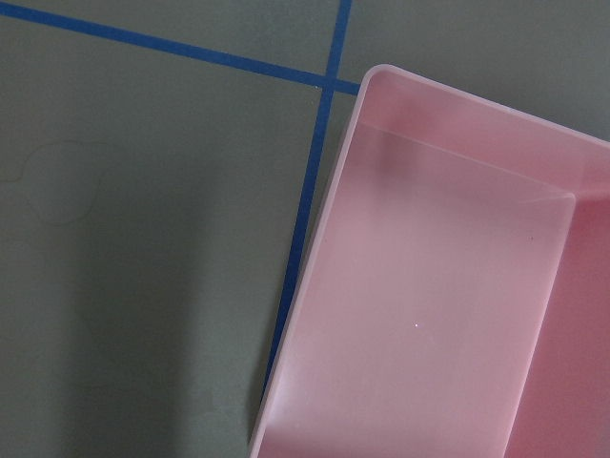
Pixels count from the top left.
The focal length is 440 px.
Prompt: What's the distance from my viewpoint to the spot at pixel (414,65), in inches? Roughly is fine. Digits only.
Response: 15

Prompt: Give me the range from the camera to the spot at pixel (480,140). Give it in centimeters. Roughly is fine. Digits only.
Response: 35

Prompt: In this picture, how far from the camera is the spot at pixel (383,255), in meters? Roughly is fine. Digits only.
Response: 0.38

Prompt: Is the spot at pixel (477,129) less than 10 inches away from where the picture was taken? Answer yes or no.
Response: No

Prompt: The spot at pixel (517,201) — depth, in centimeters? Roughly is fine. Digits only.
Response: 39

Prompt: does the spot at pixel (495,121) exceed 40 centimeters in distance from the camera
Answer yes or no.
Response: No

